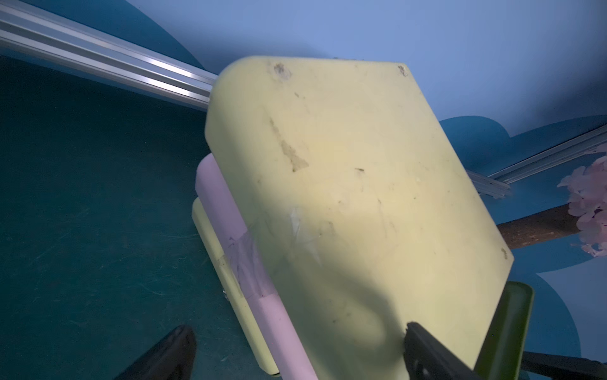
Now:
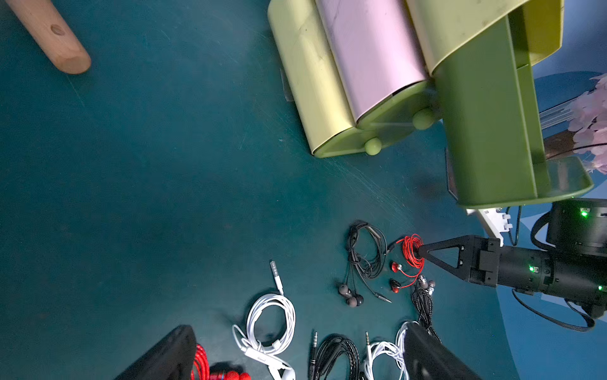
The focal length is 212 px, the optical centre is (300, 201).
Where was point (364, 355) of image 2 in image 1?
out of view
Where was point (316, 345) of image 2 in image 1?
out of view
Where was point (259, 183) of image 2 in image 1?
out of view
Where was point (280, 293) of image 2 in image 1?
out of view
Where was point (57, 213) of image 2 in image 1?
out of view
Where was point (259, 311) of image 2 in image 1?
out of view
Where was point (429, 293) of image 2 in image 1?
out of view
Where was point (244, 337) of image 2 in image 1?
out of view
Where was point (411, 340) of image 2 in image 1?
on the gripper
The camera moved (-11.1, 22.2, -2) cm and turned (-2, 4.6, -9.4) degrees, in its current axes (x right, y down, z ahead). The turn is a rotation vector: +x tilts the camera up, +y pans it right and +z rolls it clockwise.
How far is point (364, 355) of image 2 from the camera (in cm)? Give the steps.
Match in image 1: out of view, so can't triangulate
Estimated depth: about 26.2 cm
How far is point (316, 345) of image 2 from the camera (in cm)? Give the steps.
Match in image 1: out of view, so can't triangulate
Estimated depth: about 22.5 cm
